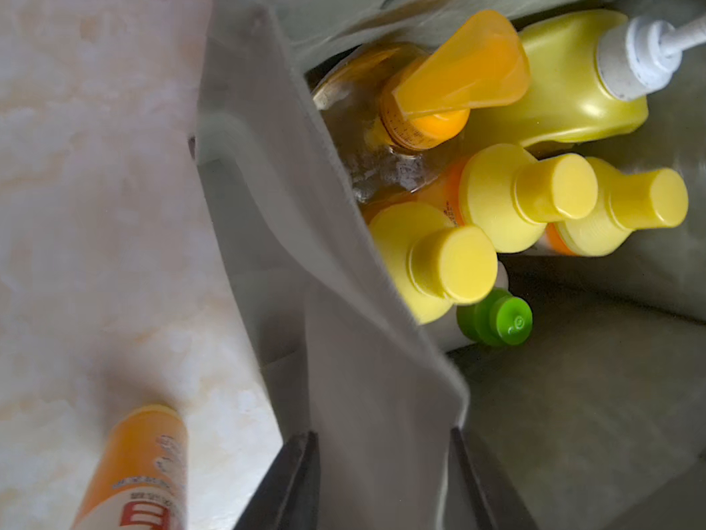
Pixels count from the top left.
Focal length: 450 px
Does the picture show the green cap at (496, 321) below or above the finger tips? In the picture, the green cap at (496, 321) is above the finger tips.
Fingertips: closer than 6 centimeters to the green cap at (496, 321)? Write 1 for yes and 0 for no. 0
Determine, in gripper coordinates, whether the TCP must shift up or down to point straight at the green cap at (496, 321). Shift down.
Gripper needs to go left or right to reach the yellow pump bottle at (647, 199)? The yellow pump bottle at (647, 199)? right.
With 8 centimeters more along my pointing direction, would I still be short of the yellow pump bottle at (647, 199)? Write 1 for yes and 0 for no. 1
